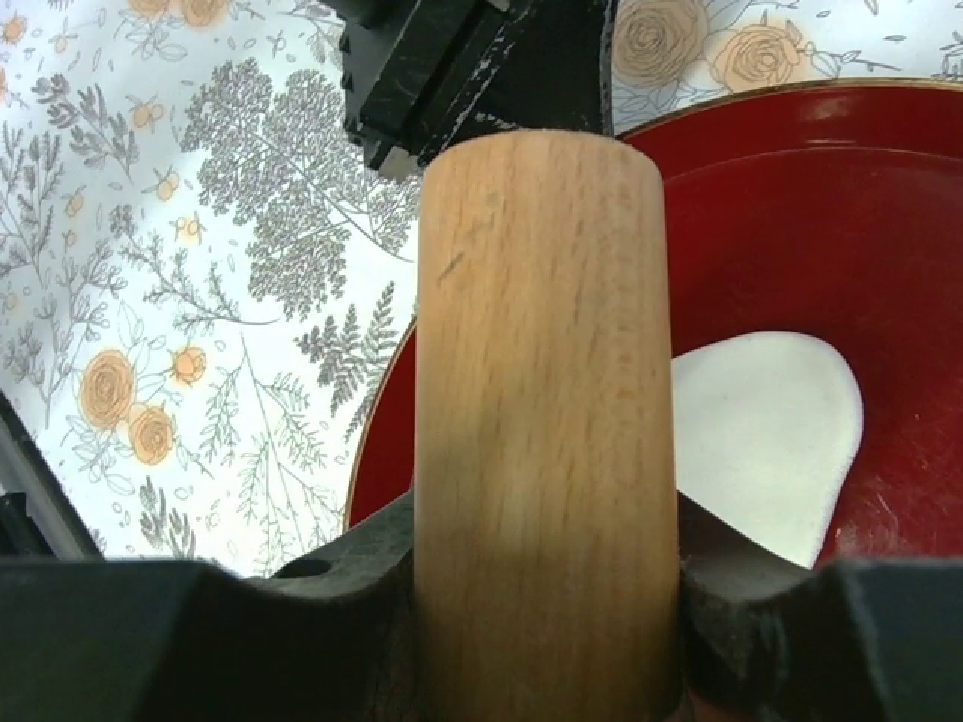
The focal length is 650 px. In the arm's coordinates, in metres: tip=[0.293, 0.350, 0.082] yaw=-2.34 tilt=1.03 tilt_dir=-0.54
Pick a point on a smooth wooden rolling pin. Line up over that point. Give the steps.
Smooth wooden rolling pin: at (545, 485)
Spot straight below the gripper: (631, 445)
Offset right in the image ≈ 0.025 m, after correcting for the viewing angle (in raw pixels, the point is left of the landing spot)
Offset up in the image ≈ -0.003 m
Image right, in the arm's axes = (cos(yaw), sin(yaw)) = (cos(-2.34), sin(-2.34)) = (-0.696, -0.718)
Image up, in the arm's axes = (-sin(yaw), cos(yaw)) = (0.718, -0.696)
Move = offset right * image right + offset up * image up = 0.025 * (-0.696, -0.718) + (-0.003) * (0.718, -0.696) = (-0.020, -0.016) m
Goal = tip + move = (0.293, 0.350) + (-0.020, -0.016) = (0.273, 0.334) m
Length of the move = sqrt((-0.020)^2 + (-0.016)^2) = 0.026 m
Already lined up (within 0.02 m)? 0.026 >= 0.02, so no
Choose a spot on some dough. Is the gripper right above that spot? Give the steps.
Dough: at (766, 397)
Spot straight below the gripper: (631, 445)
Offset right in the image ≈ 0.046 m
Offset up in the image ≈ 0.015 m
Image right, in the arm's axes = (cos(yaw), sin(yaw)) = (cos(-2.34), sin(-2.34)) = (-0.696, -0.718)
Image up, in the arm's axes = (-sin(yaw), cos(yaw)) = (0.718, -0.696)
Move = offset right * image right + offset up * image up = 0.046 * (-0.696, -0.718) + 0.015 * (0.718, -0.696) = (-0.021, -0.043) m
Goal = tip + move = (0.293, 0.350) + (-0.021, -0.043) = (0.272, 0.307) m
Length of the move = sqrt((-0.021)^2 + (-0.043)^2) = 0.048 m
Lined up (within 0.02 m)? 0.048 >= 0.02, so no
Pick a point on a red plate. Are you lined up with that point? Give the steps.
Red plate: at (935, 224)
Spot straight below the gripper: (631, 445)
Offset right in the image ≈ 0.097 m
Offset up in the image ≈ 0.067 m
Image right, in the arm's axes = (cos(yaw), sin(yaw)) = (cos(-2.34), sin(-2.34)) = (-0.696, -0.718)
Image up, in the arm's axes = (-sin(yaw), cos(yaw)) = (0.718, -0.696)
Move = offset right * image right + offset up * image up = 0.097 * (-0.696, -0.718) + 0.067 * (0.718, -0.696) = (-0.019, -0.116) m
Goal = tip + move = (0.293, 0.350) + (-0.019, -0.116) = (0.274, 0.234) m
Length of the move = sqrt((-0.019)^2 + (-0.116)^2) = 0.118 m
Lined up (within 0.02 m)? 0.118 >= 0.02, so no
